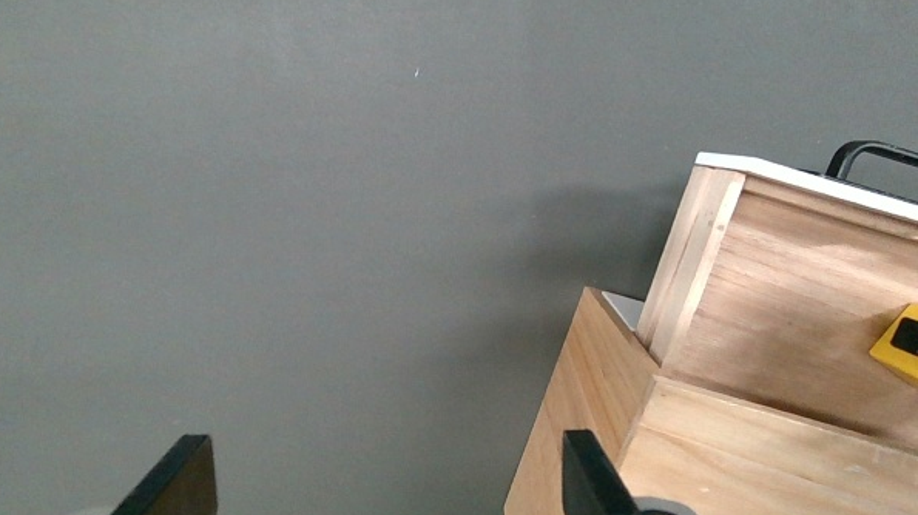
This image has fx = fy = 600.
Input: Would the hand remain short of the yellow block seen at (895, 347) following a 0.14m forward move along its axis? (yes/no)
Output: yes
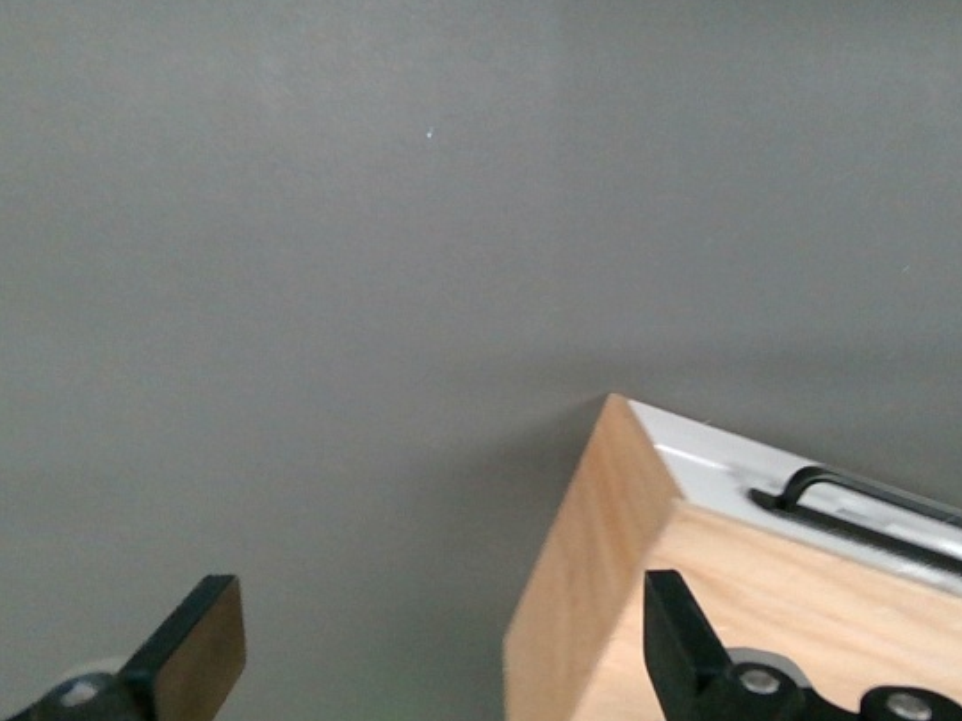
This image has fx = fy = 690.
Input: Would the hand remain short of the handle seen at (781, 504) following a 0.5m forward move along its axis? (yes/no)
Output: no
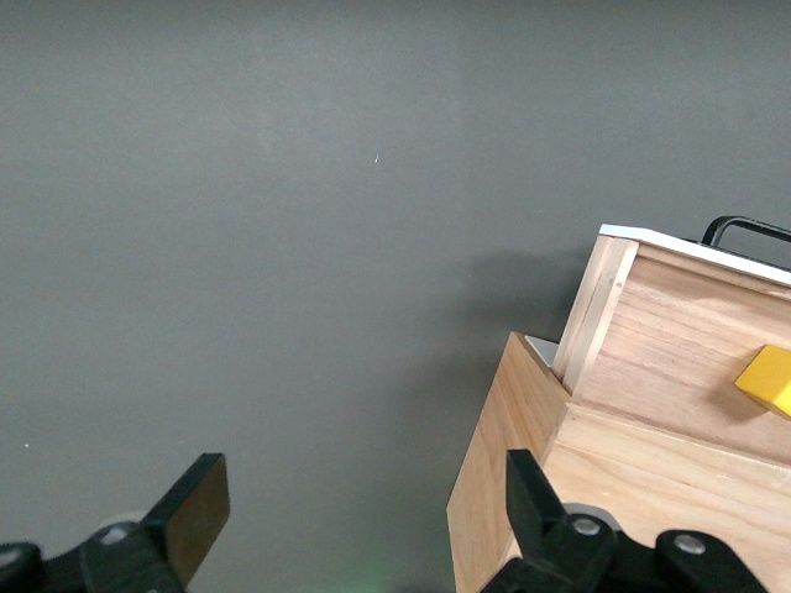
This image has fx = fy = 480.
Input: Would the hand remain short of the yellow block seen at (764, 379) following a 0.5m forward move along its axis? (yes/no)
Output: no
